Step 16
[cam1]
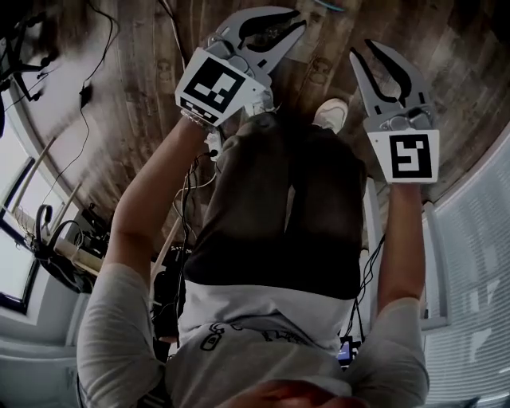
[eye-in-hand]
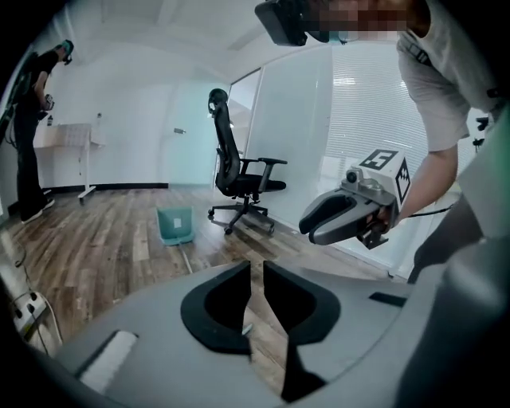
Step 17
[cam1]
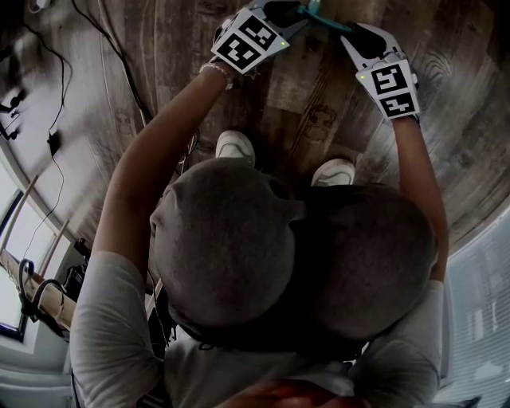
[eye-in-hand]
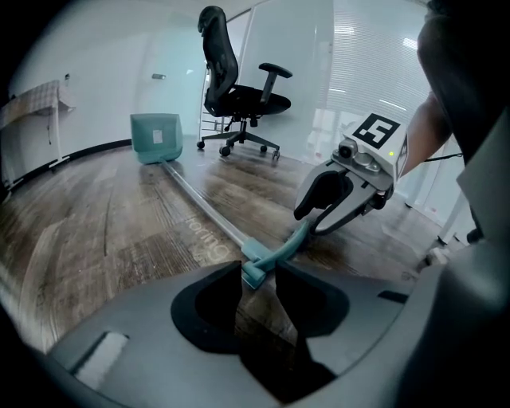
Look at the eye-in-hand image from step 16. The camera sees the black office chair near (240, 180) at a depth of 0.922m.
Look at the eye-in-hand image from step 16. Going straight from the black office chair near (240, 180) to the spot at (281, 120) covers 0.986m.
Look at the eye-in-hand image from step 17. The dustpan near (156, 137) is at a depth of 0.442m.
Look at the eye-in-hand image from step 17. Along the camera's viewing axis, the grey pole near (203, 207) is 0.202m out.
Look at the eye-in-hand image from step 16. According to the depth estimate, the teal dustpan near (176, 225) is 0.715m from the camera.
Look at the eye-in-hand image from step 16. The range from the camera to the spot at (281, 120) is 1.273m.
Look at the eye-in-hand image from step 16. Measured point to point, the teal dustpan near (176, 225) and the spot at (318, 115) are 1.589m apart.
